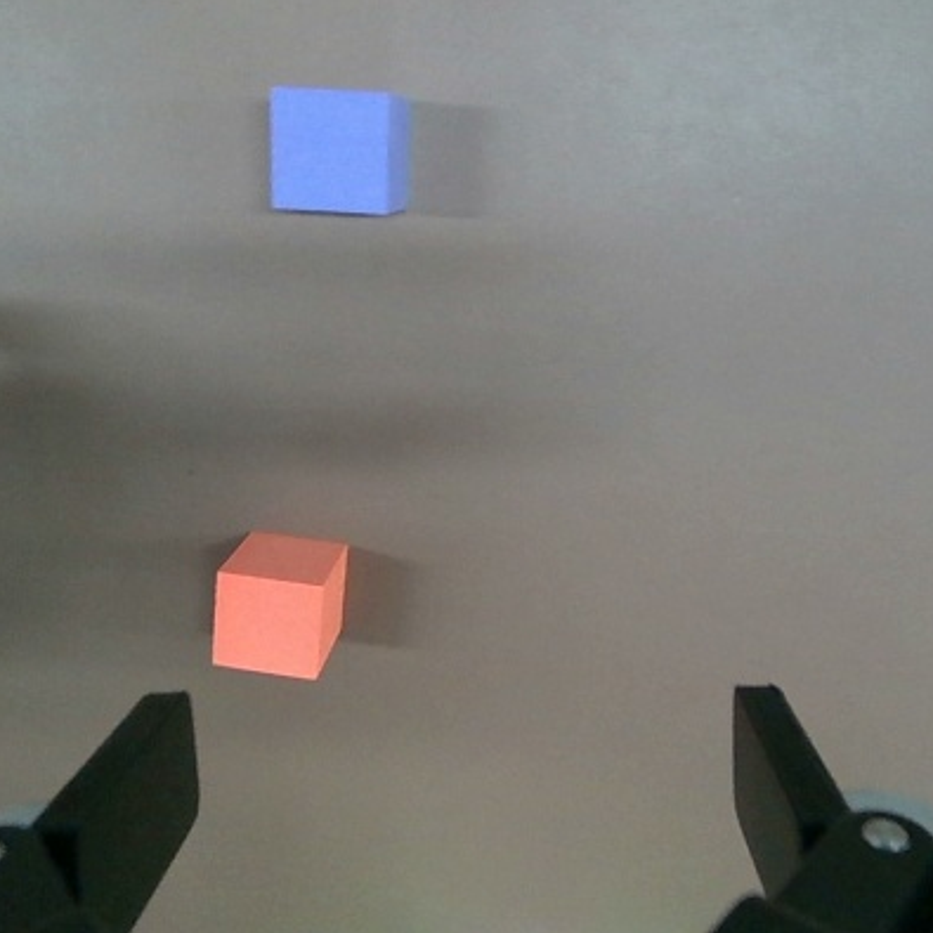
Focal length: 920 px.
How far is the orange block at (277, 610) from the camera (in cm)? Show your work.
True size ≈ 7.7 cm
Endpoints: (269, 671), (288, 538)
Apparent size = √((288 − 269)² + (671 − 538)²) = 134 px
Depth = focal length × true size / apparent size = 920 × 7.7 / 134 = 52.9 cm
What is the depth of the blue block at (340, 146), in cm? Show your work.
True size ≈ 5.8 cm
Endpoints: (340, 90), (340, 211)
Apparent size = 211 − 90 = 121 px
Depth = focal length × true size / apparent size = 920 × 5.8 / 121 = 44.1 cm
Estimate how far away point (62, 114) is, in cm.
51.5
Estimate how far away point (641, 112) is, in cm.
49.9
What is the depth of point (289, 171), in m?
0.455
